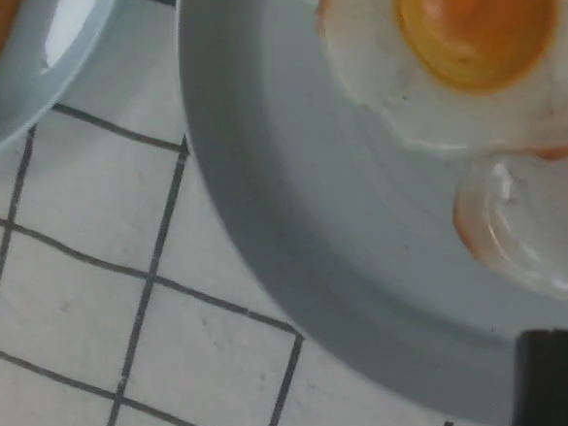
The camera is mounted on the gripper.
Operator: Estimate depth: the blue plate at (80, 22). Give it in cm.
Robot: Close to 26.1 cm.
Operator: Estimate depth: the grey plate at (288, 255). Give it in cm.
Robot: Close to 24.9 cm.
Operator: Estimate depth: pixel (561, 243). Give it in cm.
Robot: Close to 22.0 cm.
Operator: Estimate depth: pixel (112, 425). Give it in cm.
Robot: Close to 28.0 cm.
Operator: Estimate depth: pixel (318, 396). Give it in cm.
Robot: Close to 25.7 cm.
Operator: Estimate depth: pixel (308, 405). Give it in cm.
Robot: Close to 25.8 cm.
